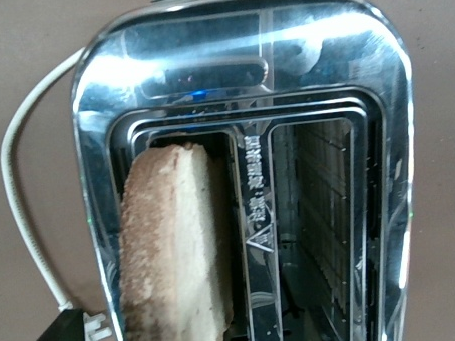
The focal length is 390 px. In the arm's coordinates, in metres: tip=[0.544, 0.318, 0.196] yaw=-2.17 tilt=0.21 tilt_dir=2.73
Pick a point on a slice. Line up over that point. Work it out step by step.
Slice: pixel (173, 256)
Spot straight below the gripper: (196, 317)
Gap right in the picture ≈ -0.007 m
Gap up in the picture ≈ 0.038 m
Picture right, in the arm's axes = (cos(yaw), sin(yaw)) = (cos(-2.17), sin(-2.17)) = (-0.564, -0.826)
Picture up, in the arm's axes = (-sin(yaw), cos(yaw)) = (0.826, -0.564)
Move = gap right × picture right + gap up × picture up = -0.007 × (-0.564, -0.826) + 0.038 × (0.826, -0.564) = (0.035, -0.016) m
Goal = tip + move = (0.544, 0.318) + (0.035, -0.016) = (0.579, 0.302) m
Distance to move = √(0.035² + (-0.016)²) = 0.038 m
Lined up to begin with (within 0.02 m)? 0.038 ≥ 0.02, so no
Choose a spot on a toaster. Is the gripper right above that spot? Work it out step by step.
Toaster: pixel (288, 79)
Spot straight below the gripper: (196, 317)
Gap right in the picture ≈ 0.041 m
Gap up in the picture ≈ 0.097 m
Picture right, in the arm's axes = (cos(yaw), sin(yaw)) = (cos(-2.17), sin(-2.17)) = (-0.564, -0.826)
Picture up, in the arm's axes = (-sin(yaw), cos(yaw)) = (0.826, -0.564)
Move = gap right × picture right + gap up × picture up = 0.041 × (-0.564, -0.826) + 0.097 × (0.826, -0.564) = (0.057, -0.089) m
Goal = tip + move = (0.544, 0.318) + (0.057, -0.089) = (0.601, 0.229) m
Distance to move = √(0.057² + (-0.089)²) = 0.106 m
Lined up (within 0.02 m)? 0.106 ≥ 0.02, so no
